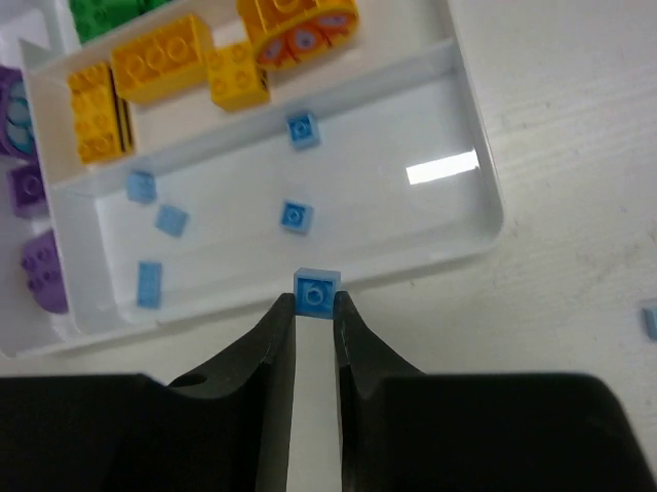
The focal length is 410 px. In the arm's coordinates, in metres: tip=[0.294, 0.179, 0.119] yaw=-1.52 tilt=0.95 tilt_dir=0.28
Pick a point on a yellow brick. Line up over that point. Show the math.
Yellow brick: at (238, 84)
Spot straight below the gripper: (316, 301)
Gap right in the image ≈ -0.068 m
Gap up in the image ≈ 0.118 m
Image right, in the arm's axes = (cos(yaw), sin(yaw)) = (cos(-1.52), sin(-1.52)) = (0.051, -0.999)
Image up, in the arm's axes = (-sin(yaw), cos(yaw)) = (0.999, 0.051)
Move = gap right × image right + gap up × image up = -0.068 × (0.051, -0.999) + 0.118 × (0.999, 0.051) = (0.114, 0.074) m
New position = tip + move = (0.294, 0.179) + (0.114, 0.074) = (0.408, 0.253) m
Distance to move = √(0.114² + 0.074²) = 0.136 m
Lined up before moving (within 0.02 m)? 0.136 ≥ 0.02, so no
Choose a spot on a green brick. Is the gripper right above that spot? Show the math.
Green brick: at (97, 17)
Spot straight below the gripper: (316, 301)
Gap right in the image ≈ -0.179 m
Gap up in the image ≈ 0.182 m
Image right, in the arm's axes = (cos(yaw), sin(yaw)) = (cos(-1.52), sin(-1.52)) = (0.051, -0.999)
Image up, in the arm's axes = (-sin(yaw), cos(yaw)) = (0.999, 0.051)
Move = gap right × image right + gap up × image up = -0.179 × (0.051, -0.999) + 0.182 × (0.999, 0.051) = (0.173, 0.188) m
New position = tip + move = (0.294, 0.179) + (0.173, 0.188) = (0.467, 0.367) m
Distance to move = √(0.173² + 0.188²) = 0.255 m
Lined up (within 0.02 m)? 0.255 ≥ 0.02, so no
